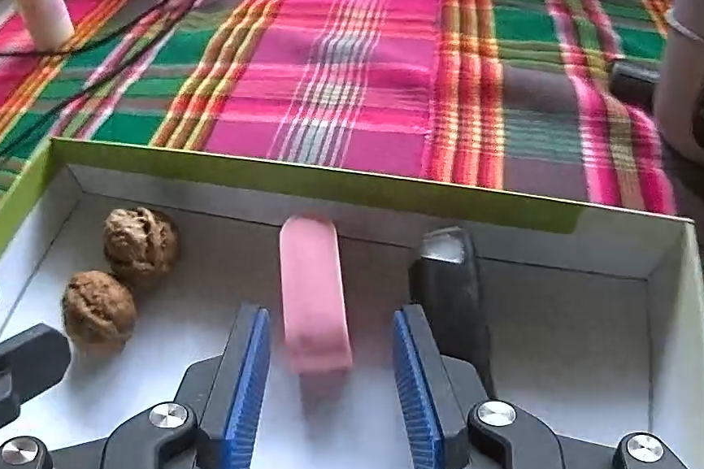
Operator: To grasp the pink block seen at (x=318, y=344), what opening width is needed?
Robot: Something like 0.017 meters.
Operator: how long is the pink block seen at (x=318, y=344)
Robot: Probably 0.047 meters.
